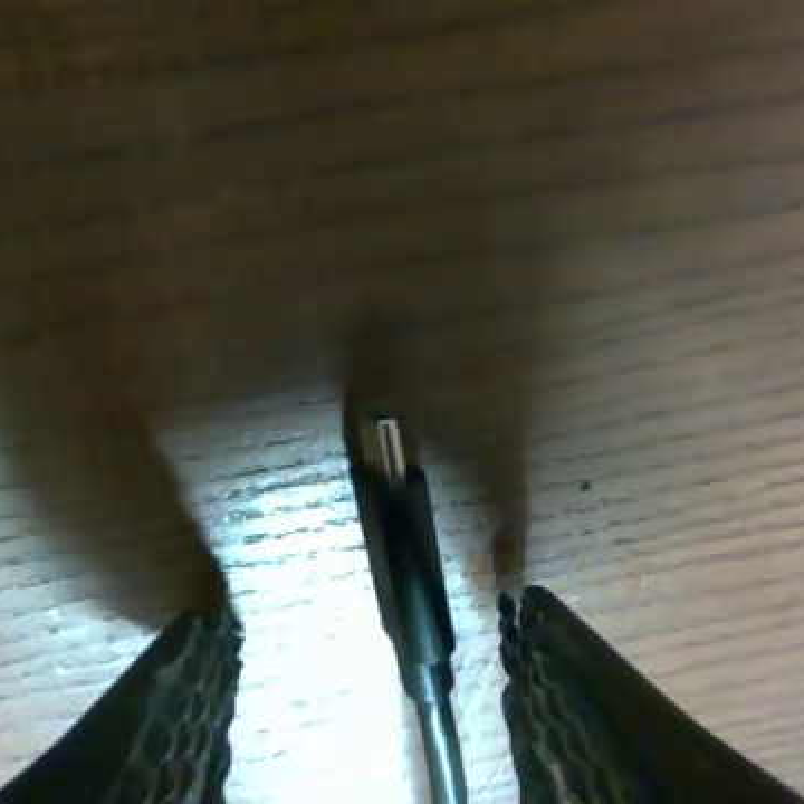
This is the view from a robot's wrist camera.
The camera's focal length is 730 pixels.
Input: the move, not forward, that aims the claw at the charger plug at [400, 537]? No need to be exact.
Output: 7 millimetres right / 21 millimetres up
